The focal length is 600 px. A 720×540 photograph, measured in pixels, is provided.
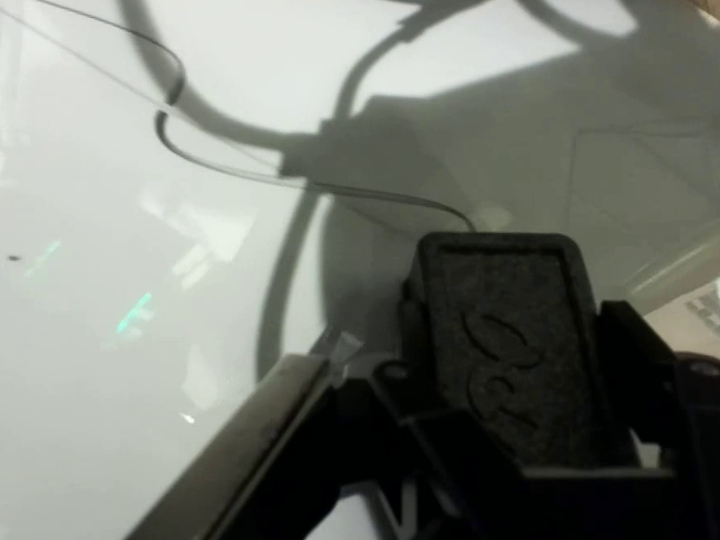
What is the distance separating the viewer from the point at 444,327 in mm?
154

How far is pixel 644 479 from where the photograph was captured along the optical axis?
0.302 feet

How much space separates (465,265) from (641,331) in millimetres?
50

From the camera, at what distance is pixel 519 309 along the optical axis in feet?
0.519

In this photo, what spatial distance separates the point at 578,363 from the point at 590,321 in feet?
0.043

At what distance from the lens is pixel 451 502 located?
81mm

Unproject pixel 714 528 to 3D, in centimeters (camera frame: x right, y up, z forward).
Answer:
(4.5, -3.3, 7.1)

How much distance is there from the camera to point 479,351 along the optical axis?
0.151 metres

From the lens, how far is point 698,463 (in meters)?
0.086

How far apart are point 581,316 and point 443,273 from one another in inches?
1.53

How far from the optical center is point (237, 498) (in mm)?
89

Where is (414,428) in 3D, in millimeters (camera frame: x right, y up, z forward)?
(9, -26, 97)

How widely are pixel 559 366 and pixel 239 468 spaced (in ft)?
0.287

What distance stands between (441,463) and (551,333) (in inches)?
3.03

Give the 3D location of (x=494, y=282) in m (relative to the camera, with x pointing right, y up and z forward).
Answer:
(0.038, -0.003, 0.164)

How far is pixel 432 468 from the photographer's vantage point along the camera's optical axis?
3.47 inches

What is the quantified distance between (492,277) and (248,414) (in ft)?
0.273

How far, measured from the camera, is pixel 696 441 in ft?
0.299
